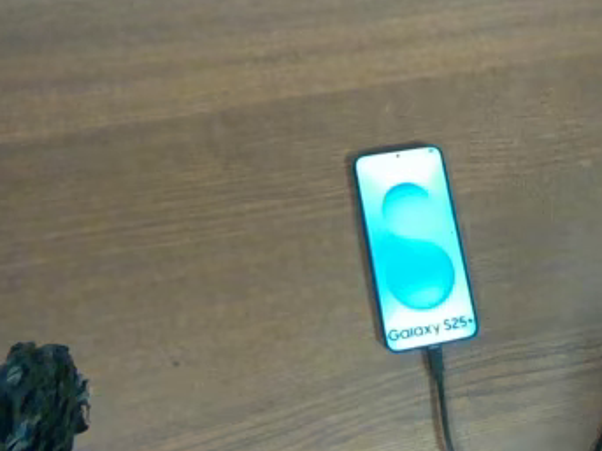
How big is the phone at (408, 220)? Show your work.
True size ≈ 15.7 cm
Opposite edges: (394, 150), (433, 343)
Size in pixels = √((433 - 394)² + (343 - 150)²) = 197 px
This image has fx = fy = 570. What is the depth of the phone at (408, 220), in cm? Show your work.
Depth = focal length · true size / size in pixels = 570 · 15.7 / 197 = 45.4 cm
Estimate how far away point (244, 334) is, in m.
0.432
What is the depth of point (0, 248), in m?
0.422
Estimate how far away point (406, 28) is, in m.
0.511
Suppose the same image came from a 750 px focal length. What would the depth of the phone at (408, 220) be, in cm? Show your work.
Depth = focal length · true size / size in pixels = 750 · 15.7 / 197 = 59.8 cm
